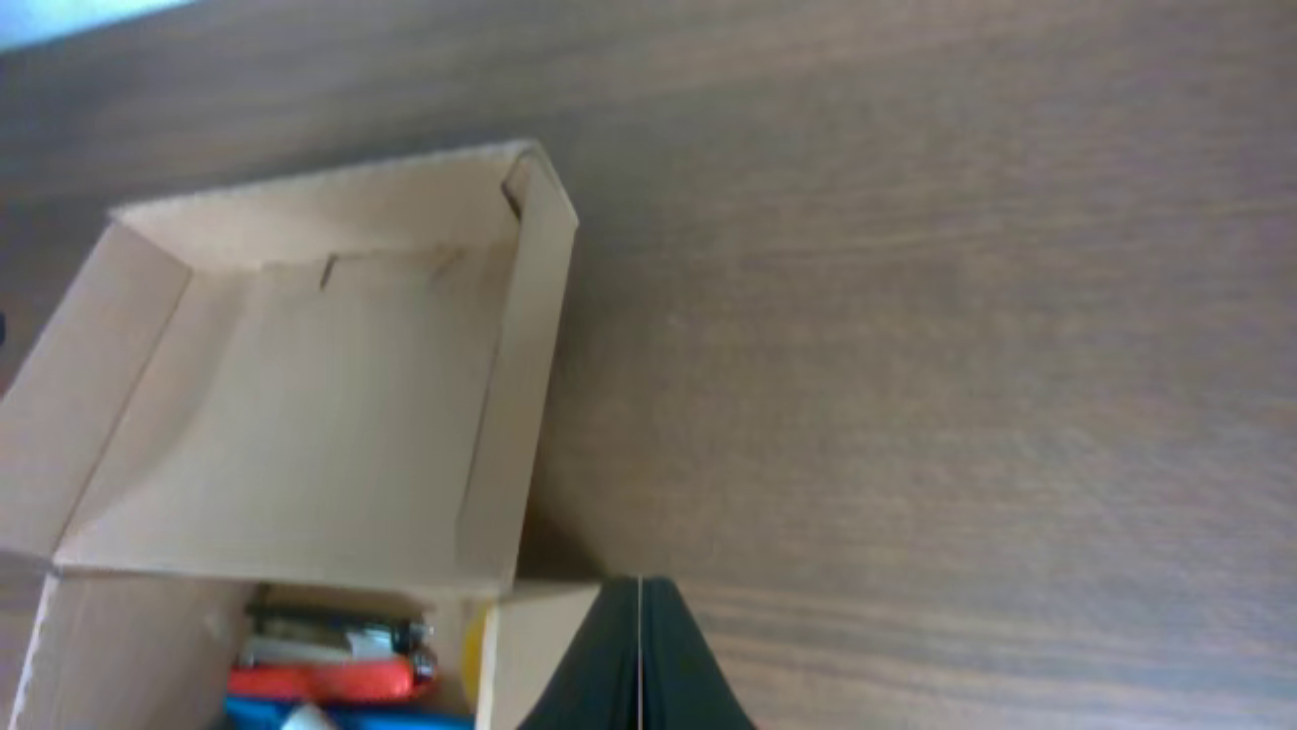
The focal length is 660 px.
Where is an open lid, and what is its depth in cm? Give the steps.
Pixel: (325, 406)
Opposite edges: (268, 581), (299, 177)
Apparent size = √((299 − 268)² + (581 − 177)²) = 405 px
True size ≈ 14.4 cm
Distance from the camera = focal length × true size ÷ apparent size = 660 × 14.4 ÷ 405 = 23.5 cm
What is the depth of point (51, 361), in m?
0.249
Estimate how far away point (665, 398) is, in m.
0.293
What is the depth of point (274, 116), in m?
0.424
